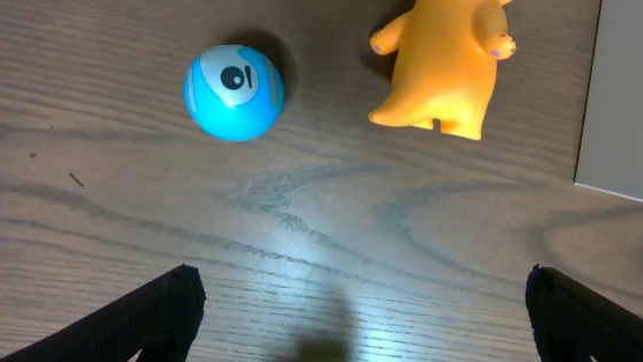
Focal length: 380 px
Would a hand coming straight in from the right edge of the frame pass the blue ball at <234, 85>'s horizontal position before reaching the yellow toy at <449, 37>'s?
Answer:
no
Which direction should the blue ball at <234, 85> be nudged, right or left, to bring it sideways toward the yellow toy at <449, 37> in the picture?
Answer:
right
